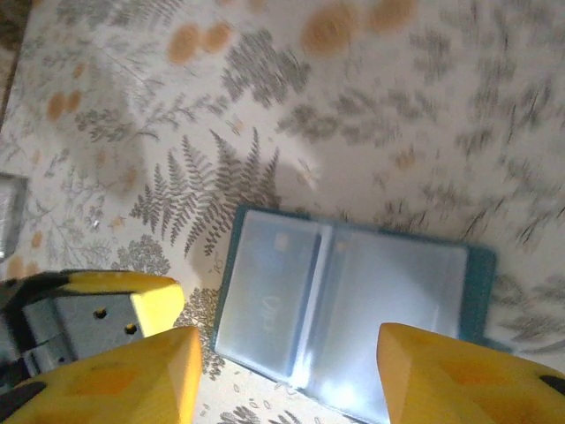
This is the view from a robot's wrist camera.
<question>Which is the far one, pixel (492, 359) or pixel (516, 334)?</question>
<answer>Pixel (516, 334).</answer>
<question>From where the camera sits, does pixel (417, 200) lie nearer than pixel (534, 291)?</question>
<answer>No.</answer>
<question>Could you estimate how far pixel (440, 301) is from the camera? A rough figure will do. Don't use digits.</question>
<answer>Seventeen centimetres.</answer>
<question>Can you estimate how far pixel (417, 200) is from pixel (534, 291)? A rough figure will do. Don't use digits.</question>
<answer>Seven centimetres.</answer>
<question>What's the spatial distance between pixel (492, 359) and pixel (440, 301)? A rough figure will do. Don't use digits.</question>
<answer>Ten centimetres.</answer>
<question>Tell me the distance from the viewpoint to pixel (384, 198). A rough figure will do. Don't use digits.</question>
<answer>Twenty centimetres.</answer>
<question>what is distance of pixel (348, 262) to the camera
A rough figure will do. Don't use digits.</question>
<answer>Nineteen centimetres.</answer>
